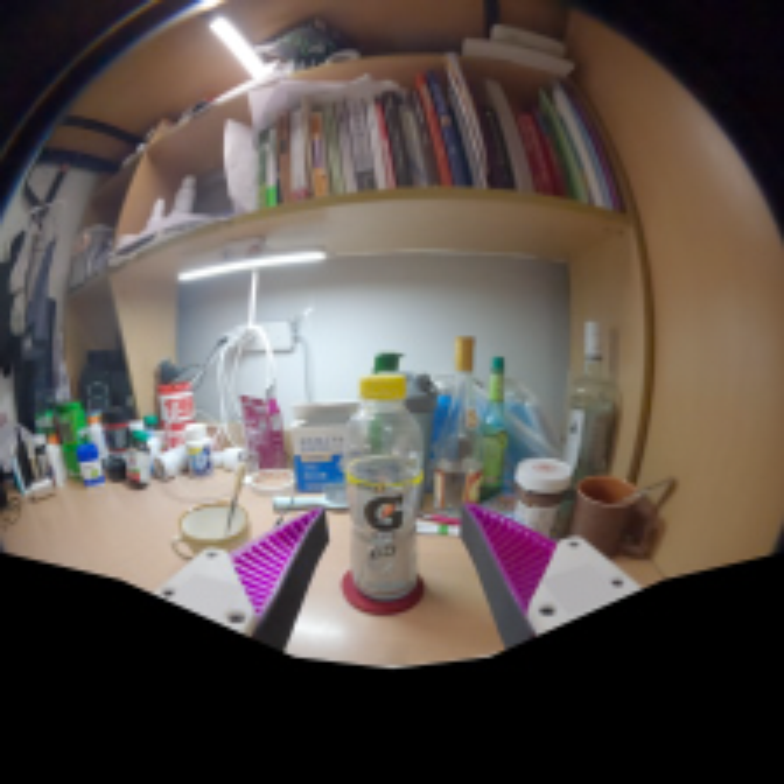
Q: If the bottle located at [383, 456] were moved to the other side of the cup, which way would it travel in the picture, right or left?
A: left
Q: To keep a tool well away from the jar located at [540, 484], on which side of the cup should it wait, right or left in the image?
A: left
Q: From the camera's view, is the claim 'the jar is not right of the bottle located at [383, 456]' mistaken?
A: yes
